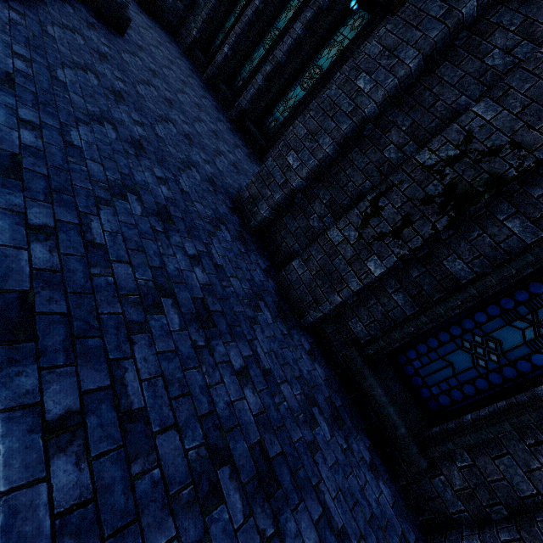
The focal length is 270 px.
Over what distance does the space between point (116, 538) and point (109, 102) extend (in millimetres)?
5361

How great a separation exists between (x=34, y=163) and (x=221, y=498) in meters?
3.23

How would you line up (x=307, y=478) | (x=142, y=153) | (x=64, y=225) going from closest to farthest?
(x=64, y=225) → (x=307, y=478) → (x=142, y=153)

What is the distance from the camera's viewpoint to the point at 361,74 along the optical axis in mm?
4098

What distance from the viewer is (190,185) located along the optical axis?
15.0 feet

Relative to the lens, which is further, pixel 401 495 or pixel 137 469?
pixel 401 495

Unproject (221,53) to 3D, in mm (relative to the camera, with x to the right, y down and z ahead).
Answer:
(-2119, -9137, 11398)

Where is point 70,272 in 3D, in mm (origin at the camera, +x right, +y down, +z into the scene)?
(-1558, 10, 2107)

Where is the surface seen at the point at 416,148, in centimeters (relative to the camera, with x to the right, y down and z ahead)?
(203, -172, 381)

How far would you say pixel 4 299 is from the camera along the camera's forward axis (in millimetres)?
1693

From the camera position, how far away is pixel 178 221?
11.9ft

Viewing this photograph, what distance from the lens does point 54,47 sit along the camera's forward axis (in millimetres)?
4195

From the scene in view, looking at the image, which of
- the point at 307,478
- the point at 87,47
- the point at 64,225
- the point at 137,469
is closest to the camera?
the point at 137,469

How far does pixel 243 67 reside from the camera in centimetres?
1127

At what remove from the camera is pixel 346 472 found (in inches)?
115

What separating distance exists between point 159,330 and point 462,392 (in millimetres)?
3840

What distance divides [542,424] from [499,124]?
10.7ft

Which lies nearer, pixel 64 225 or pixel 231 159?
pixel 64 225

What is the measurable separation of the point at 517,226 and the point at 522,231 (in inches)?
2.7

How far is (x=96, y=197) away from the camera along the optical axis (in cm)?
281

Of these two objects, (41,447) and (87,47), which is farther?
(87,47)

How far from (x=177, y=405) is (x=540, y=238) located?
158 inches

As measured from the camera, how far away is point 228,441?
7.11 feet
